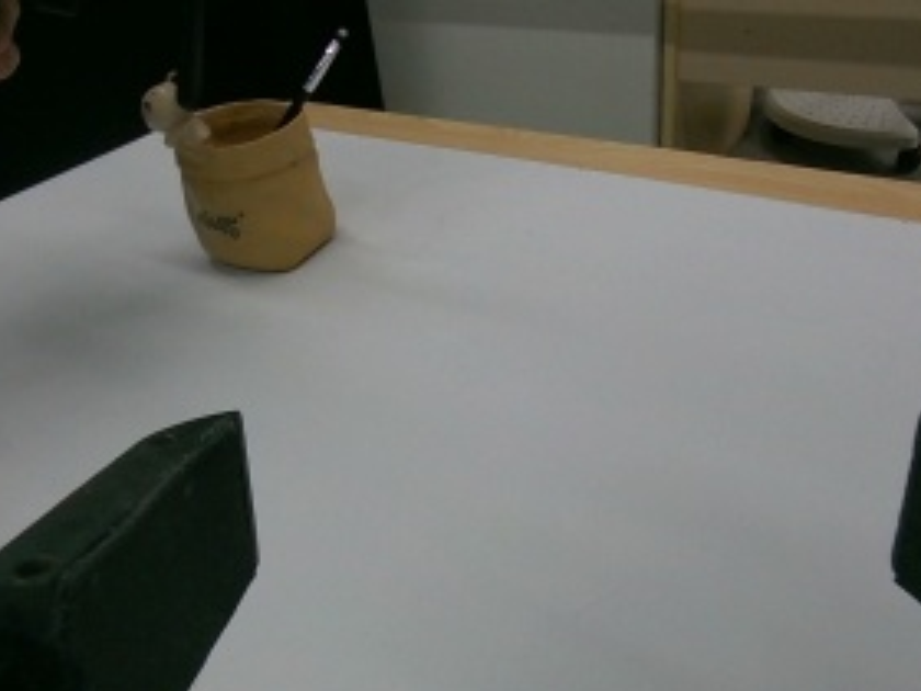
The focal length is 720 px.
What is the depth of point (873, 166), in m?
1.736
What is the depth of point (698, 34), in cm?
138.6
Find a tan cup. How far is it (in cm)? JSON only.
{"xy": [261, 208], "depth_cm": 39.1}
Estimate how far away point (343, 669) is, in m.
0.222
